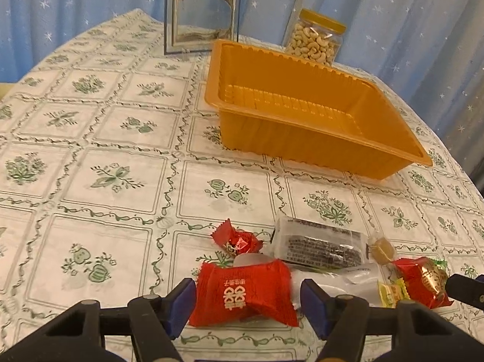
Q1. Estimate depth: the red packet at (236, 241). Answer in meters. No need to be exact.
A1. The camera is 0.20 meters from the red packet at (236, 241).

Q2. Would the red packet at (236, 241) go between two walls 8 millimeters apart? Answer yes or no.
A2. No

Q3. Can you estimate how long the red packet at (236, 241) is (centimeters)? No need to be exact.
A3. 3 centimeters or so.

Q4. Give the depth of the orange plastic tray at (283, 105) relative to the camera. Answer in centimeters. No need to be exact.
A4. Maybe 39 centimeters.

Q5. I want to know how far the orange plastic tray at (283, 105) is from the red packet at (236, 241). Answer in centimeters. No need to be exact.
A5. 27 centimeters or so.

